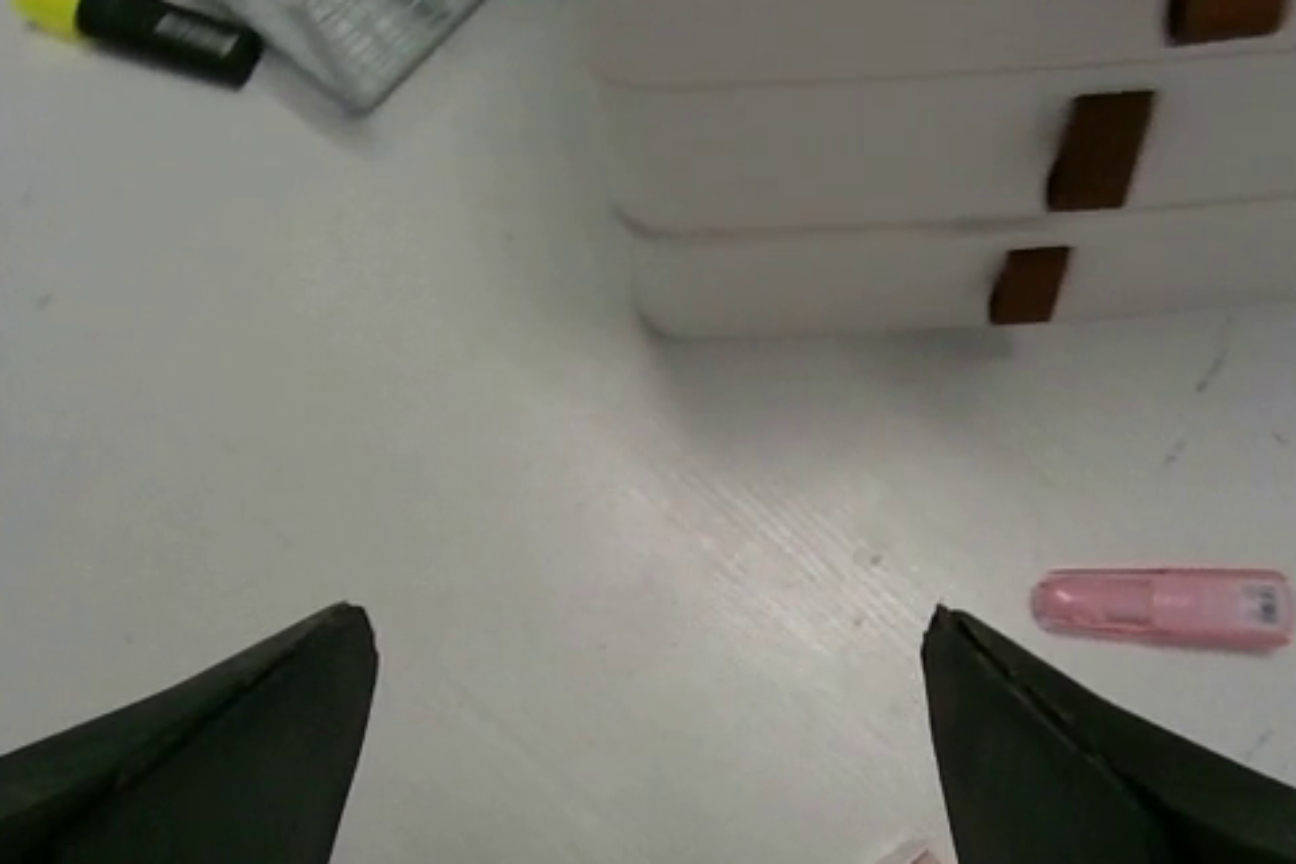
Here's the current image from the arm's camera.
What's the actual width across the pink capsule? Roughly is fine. 1 inch
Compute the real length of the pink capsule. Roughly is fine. 3 inches
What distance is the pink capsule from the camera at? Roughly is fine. 14 inches
